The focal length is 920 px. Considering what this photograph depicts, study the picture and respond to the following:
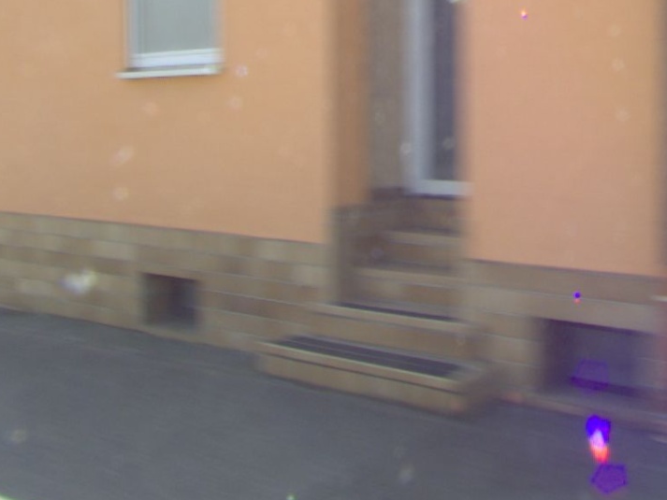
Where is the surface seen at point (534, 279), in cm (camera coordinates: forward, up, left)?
(463, -15, -102)

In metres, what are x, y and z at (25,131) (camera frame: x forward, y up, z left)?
(8.16, 0.96, 2.43)

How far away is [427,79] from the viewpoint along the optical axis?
608 cm

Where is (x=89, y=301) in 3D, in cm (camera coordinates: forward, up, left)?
(759, -35, 177)

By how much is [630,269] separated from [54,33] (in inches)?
206

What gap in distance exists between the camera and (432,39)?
6.16 meters

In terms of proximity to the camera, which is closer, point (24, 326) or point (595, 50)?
point (595, 50)

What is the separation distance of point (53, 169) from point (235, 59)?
7.64 feet

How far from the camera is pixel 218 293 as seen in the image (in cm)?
647

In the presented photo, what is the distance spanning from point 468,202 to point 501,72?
70 cm

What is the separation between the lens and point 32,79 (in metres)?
8.03

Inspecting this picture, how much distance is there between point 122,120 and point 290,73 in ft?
5.89

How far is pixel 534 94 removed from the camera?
15.0 ft

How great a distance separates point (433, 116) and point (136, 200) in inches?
90.9

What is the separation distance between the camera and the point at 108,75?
725cm

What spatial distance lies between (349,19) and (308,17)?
0.82ft

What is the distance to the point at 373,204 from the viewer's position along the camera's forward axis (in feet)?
19.4

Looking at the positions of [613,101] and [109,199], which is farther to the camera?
[109,199]

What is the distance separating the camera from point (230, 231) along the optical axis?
6360 millimetres

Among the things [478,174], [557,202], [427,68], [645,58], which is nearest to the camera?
[645,58]

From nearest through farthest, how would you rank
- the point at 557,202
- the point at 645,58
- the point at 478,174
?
the point at 645,58 → the point at 557,202 → the point at 478,174

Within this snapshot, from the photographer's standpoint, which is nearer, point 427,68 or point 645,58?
point 645,58

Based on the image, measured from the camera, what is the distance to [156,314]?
7.19m
